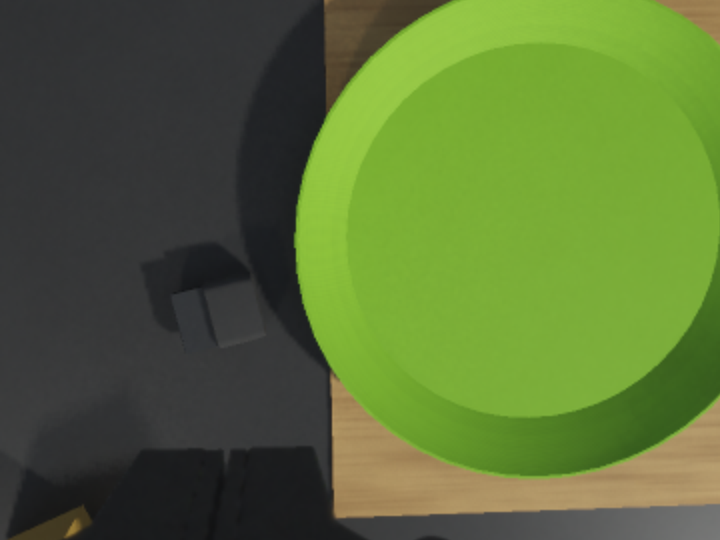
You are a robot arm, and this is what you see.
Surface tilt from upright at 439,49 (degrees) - 58°
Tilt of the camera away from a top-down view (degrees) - 11°
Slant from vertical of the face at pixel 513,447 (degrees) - 57°
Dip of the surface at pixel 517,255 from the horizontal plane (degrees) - 0°
